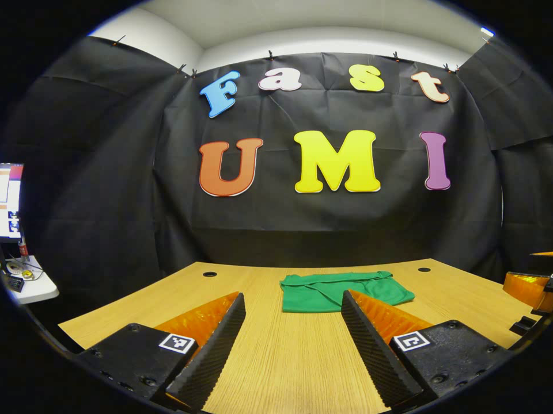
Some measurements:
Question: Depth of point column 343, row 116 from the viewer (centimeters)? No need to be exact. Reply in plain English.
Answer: Point column 343, row 116 appears at a camera distance of 65 cm.

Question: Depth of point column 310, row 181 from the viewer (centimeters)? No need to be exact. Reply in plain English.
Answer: Point column 310, row 181 appears at a camera distance of 69 cm.

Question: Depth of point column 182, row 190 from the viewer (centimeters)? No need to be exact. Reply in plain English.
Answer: Point column 182, row 190 appears at a camera distance of 74 cm.

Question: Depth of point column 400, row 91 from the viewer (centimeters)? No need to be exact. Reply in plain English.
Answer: Point column 400, row 91 appears at a camera distance of 60 cm.

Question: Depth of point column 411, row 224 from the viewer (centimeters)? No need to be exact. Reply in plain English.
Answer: Point column 411, row 224 appears at a camera distance of 64 cm.

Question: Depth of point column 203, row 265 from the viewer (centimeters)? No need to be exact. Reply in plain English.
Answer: Point column 203, row 265 appears at a camera distance of 70 cm.

